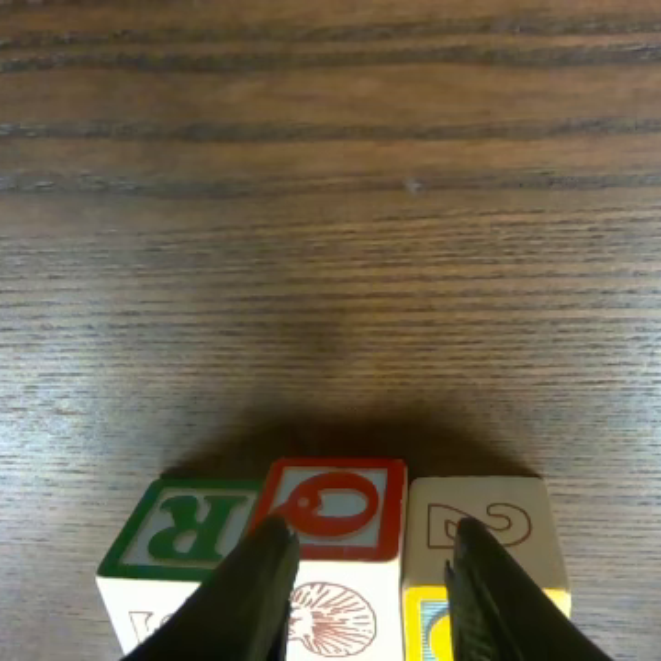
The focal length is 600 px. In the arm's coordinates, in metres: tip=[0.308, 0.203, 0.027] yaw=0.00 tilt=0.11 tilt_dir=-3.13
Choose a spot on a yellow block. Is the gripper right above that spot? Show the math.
Yellow block: pixel (428, 608)
Going straight down, the gripper lands at: (385, 420)
Error right in the picture ≈ 0.010 m
Error up in the picture ≈ -0.020 m
Picture right, in the arm's axes = (cos(yaw), sin(yaw)) = (cos(0.00), sin(0.00)) = (1.000, 0.000)
Picture up, in the arm's axes = (-sin(yaw), cos(yaw)) = (0.000, 1.000)
Move = error right · picture right + error up · picture up = 0.010 · (1.000, 0.000) + (-0.020) · (0.000, 1.000) = (0.010, -0.020) m
Target = tip + move = (0.308, 0.203) + (0.010, -0.020) = (0.318, 0.183) m
Length of the move = √(0.010² + (-0.020)²) = 0.022 m
Lined up (within 0.02 m)? 0.022 ≥ 0.02, so no
